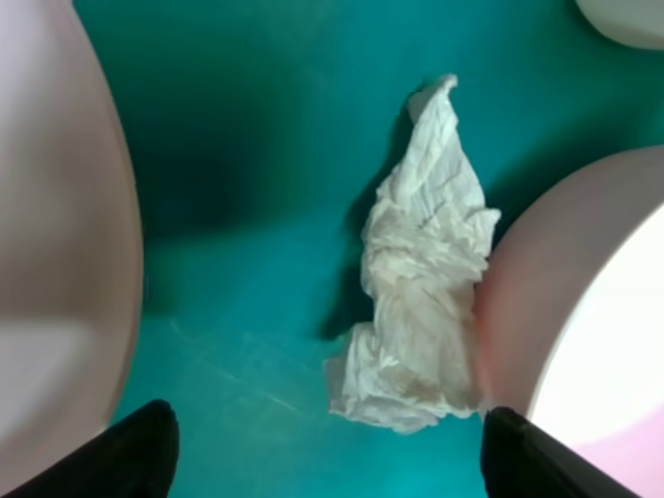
**Along the camera axes (x forward, y left, z up), how far is the crumpled tissue from the camera in each direction? Give signed values in m.**
0.109, -0.020, -0.003

